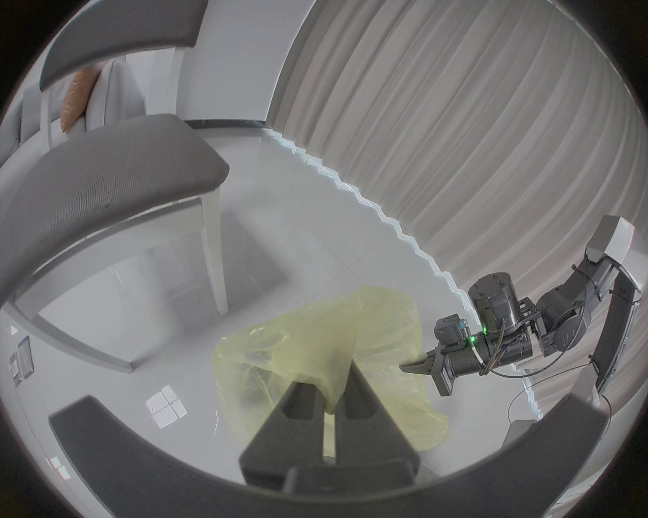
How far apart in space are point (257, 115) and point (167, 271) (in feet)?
6.045

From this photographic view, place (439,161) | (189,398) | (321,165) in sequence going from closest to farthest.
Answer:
1. (189,398)
2. (439,161)
3. (321,165)

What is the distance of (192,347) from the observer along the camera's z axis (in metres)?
0.370

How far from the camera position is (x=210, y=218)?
8.33 inches

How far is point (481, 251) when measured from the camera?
36.09 inches

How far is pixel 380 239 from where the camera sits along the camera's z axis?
107.5 centimetres

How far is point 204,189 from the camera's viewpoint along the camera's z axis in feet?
0.521

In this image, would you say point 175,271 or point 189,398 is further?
point 175,271

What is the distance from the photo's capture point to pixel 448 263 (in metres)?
1.082

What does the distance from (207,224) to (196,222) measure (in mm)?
18

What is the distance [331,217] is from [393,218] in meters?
0.552

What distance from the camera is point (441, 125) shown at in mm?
779

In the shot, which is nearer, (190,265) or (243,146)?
(190,265)

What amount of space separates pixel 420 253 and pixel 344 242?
0.669 m

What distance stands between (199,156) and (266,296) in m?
0.466

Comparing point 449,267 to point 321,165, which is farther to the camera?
point 321,165

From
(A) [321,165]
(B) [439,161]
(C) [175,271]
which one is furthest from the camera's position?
(A) [321,165]

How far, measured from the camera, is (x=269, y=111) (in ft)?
4.774

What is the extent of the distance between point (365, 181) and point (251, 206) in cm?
88.8

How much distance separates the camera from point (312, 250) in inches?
30.44

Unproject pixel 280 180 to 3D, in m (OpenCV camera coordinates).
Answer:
(-0.284, -0.510, 1.036)

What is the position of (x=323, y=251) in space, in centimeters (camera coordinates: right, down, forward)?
(-0.6, -4.0, 79.6)

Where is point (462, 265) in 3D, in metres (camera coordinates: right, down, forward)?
(0.974, 0.036, 1.042)
